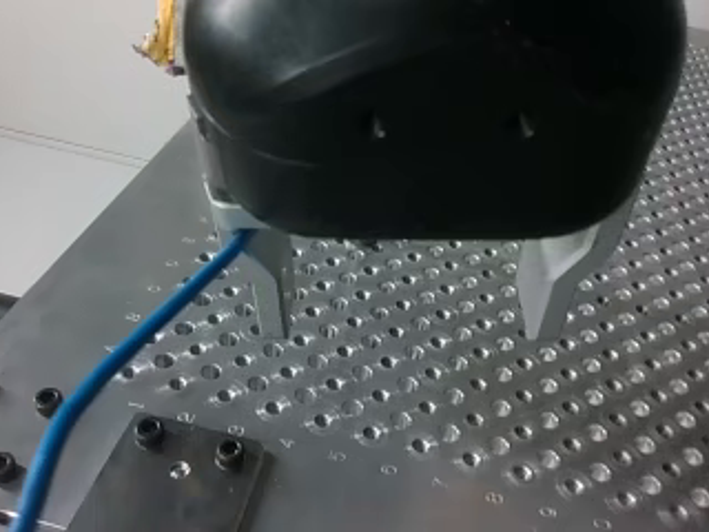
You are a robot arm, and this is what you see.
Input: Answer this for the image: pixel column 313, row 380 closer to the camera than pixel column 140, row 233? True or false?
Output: true
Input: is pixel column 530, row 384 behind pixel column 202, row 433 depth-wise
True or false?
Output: true
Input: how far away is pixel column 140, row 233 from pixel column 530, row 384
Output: From pixel column 530, row 384 to pixel column 140, row 233 it is 8.0 inches.
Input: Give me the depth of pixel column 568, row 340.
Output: The z-distance from the camera to pixel column 568, row 340 is 12.7 inches.
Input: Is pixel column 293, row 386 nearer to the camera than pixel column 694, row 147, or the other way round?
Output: Between pixel column 694, row 147 and pixel column 293, row 386, the one closer to the camera is pixel column 293, row 386.
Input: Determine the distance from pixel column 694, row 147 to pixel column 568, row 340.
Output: The straight-line distance between pixel column 694, row 147 and pixel column 568, row 340 is 10.7 inches.
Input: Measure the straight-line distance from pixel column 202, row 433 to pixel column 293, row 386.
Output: The direct distance between pixel column 202, row 433 and pixel column 293, row 386 works out to 1.8 inches.
